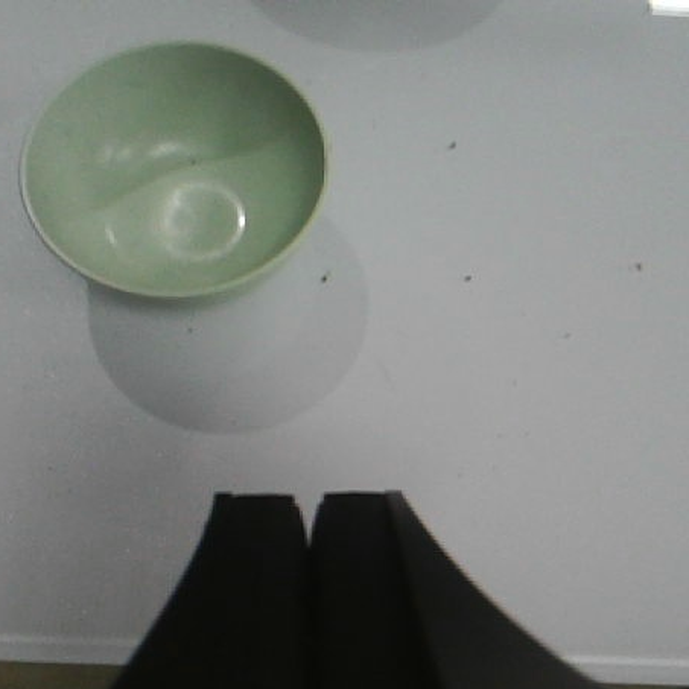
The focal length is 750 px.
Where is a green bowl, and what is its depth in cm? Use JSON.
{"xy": [175, 163], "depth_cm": 40.0}
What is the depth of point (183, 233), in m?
0.39
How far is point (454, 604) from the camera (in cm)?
8.4
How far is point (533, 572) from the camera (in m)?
0.33
